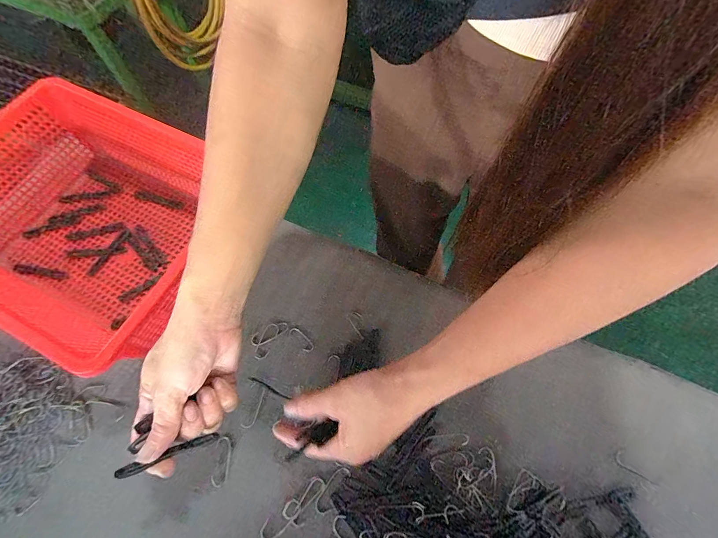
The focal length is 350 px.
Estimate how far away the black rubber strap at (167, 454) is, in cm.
26.4
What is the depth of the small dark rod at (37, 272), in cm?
41.3
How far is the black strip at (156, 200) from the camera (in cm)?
45.8
